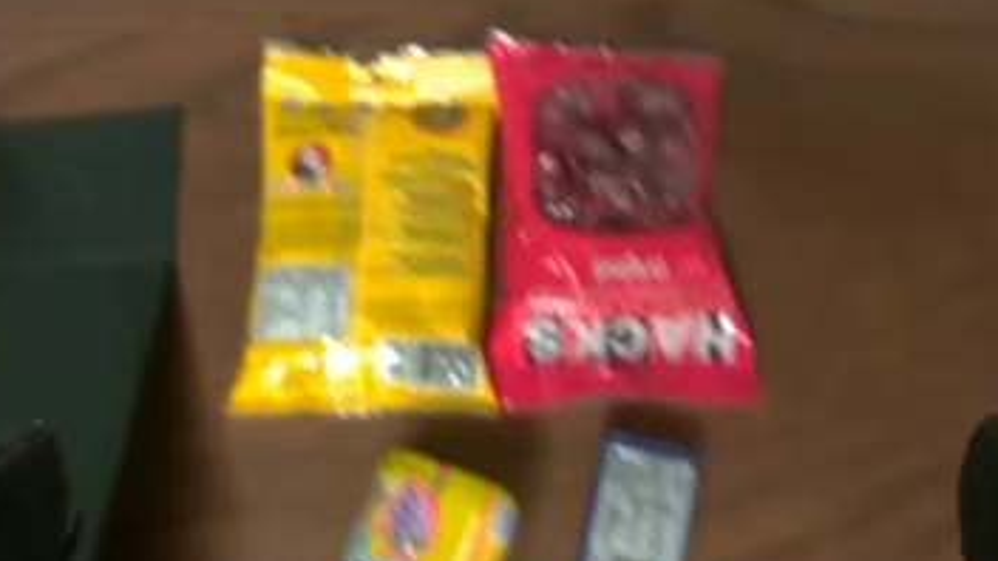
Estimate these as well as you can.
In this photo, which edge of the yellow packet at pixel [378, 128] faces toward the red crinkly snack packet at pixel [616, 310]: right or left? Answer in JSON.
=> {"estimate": "right"}
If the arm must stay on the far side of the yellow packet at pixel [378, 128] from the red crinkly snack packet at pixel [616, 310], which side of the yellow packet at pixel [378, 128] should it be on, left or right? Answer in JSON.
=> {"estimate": "left"}
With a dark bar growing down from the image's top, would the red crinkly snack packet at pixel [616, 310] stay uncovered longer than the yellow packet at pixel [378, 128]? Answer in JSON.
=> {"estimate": "yes"}
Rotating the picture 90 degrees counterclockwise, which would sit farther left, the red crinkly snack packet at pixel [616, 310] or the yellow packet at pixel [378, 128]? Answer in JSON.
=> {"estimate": "the yellow packet"}
